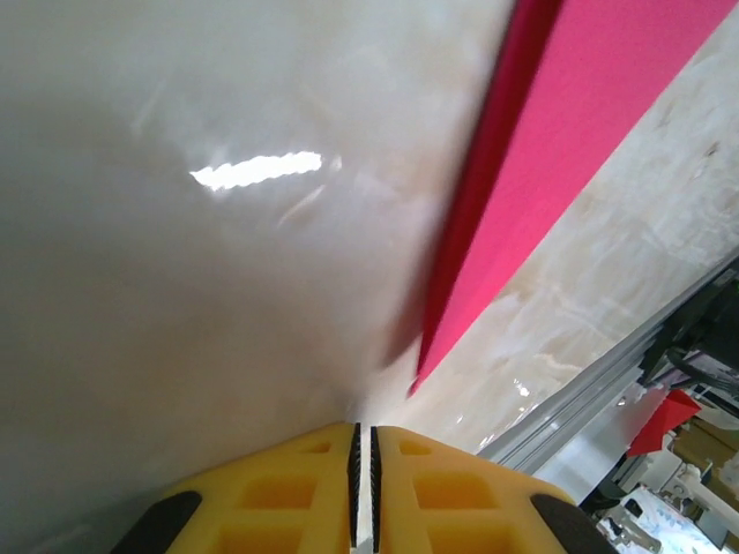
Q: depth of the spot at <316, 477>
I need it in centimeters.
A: 6.9 cm.
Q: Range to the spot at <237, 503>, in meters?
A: 0.063 m.
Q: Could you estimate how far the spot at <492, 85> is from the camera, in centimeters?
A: 6.6 cm.
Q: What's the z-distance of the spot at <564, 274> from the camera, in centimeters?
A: 12.8 cm.
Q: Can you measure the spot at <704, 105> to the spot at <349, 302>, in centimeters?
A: 12.8 cm.
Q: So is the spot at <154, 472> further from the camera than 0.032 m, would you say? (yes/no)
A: Yes.
